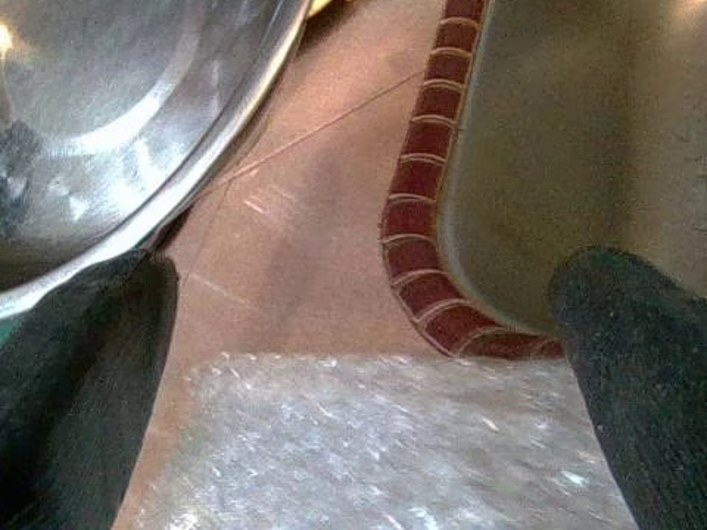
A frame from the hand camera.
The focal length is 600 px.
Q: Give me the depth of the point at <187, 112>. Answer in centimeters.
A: 14 cm
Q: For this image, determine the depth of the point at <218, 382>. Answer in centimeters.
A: 22 cm
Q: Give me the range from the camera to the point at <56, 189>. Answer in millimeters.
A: 153 mm
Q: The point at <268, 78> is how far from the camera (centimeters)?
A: 10 cm
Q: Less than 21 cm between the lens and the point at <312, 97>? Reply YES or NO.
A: NO
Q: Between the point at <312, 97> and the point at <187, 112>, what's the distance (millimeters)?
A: 213 mm
